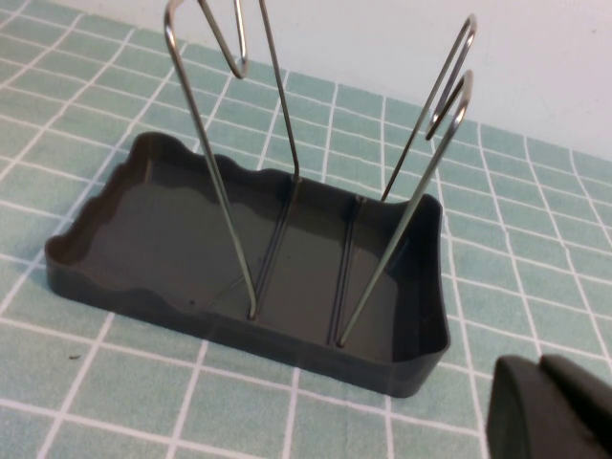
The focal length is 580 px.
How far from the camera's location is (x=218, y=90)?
58.0cm

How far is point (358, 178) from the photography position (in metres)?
0.522

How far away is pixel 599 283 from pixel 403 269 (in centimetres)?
19.2

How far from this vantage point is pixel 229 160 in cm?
45.2

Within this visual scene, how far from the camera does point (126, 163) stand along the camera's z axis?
428 mm

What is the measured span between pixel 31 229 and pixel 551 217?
45.9cm

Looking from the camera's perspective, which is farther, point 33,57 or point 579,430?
point 33,57

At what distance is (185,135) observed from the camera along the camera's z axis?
0.503m

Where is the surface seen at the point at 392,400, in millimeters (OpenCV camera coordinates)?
(51, 91, 335)

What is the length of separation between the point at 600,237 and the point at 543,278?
12.7 centimetres

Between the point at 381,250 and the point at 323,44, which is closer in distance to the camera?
the point at 381,250

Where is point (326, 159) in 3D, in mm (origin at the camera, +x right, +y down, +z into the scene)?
(20, -76, 534)

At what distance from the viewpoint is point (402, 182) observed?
54.3cm

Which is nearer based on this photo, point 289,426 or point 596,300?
point 289,426

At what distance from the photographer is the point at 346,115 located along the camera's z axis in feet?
2.015

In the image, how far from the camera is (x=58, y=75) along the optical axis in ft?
1.709

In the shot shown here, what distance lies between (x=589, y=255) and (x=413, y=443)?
0.310 m
